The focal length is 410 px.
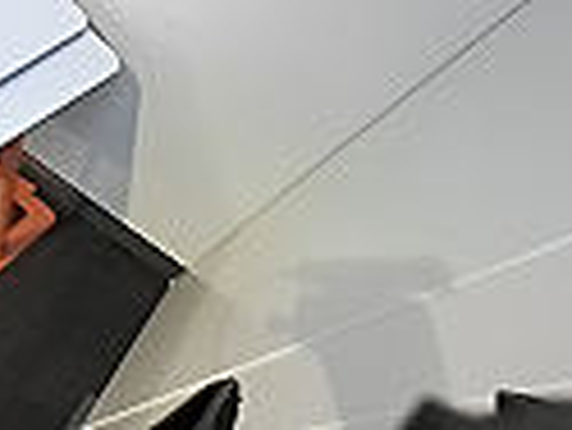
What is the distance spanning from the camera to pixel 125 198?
1230 mm

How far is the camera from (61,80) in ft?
2.641

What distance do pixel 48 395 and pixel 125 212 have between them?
536 mm

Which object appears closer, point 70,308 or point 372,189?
point 372,189

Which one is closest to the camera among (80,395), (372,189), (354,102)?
(372,189)

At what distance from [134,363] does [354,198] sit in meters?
0.745

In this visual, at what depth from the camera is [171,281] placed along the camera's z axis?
1.371m

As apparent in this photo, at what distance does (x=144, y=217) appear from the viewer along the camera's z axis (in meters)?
1.258

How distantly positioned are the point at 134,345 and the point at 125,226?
0.365 m

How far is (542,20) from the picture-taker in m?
0.646

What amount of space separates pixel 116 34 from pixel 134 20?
0.203 ft

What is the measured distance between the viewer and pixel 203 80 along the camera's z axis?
94.6 centimetres

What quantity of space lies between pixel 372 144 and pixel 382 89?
0.123m

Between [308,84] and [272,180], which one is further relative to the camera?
[272,180]

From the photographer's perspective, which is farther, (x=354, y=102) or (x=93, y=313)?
(x=93, y=313)

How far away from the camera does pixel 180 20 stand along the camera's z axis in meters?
0.877

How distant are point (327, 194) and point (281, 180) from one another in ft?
0.763

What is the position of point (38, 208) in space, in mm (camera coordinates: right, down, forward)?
(-728, -20, 1208)

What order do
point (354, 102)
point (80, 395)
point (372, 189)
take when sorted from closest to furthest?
point (372, 189)
point (354, 102)
point (80, 395)

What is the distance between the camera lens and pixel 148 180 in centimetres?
116.6

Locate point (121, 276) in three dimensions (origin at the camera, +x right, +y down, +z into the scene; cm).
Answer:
(-51.3, 19.3, 127.4)

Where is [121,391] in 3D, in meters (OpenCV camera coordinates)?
(-0.408, 0.437, 1.003)

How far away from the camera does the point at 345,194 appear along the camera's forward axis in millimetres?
786
